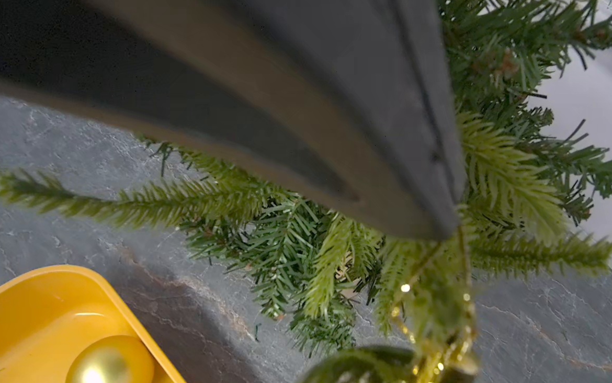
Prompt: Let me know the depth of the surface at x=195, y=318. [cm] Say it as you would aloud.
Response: thirty-seven centimetres

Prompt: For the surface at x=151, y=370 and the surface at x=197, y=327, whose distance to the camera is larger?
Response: the surface at x=197, y=327

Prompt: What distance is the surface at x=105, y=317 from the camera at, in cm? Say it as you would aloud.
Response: thirty-seven centimetres

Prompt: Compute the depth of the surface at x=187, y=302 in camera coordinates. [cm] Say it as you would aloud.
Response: thirty-eight centimetres

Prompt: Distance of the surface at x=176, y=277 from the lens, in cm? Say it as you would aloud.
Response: forty centimetres

